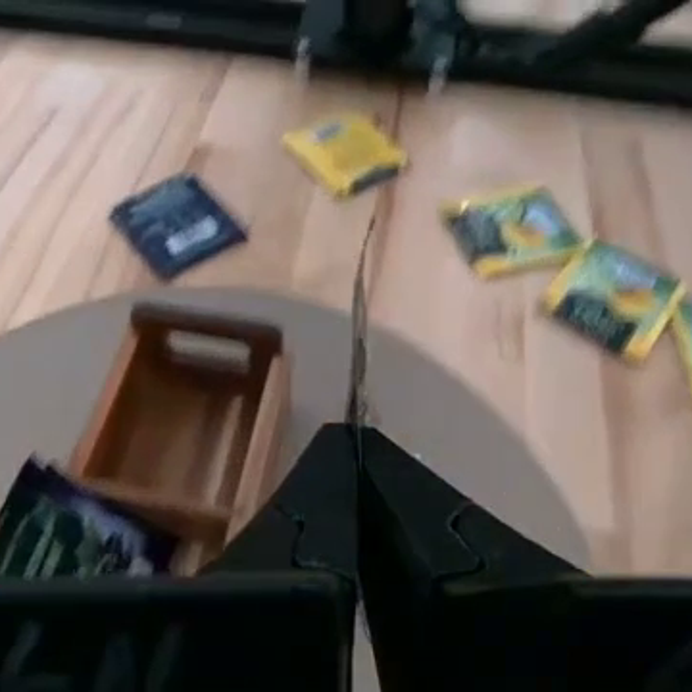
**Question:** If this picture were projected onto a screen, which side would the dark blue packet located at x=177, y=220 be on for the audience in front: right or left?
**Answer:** Left.

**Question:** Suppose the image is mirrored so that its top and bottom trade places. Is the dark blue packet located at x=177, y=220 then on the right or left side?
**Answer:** Left.

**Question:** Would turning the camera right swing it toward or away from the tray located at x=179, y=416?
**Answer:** Away from.

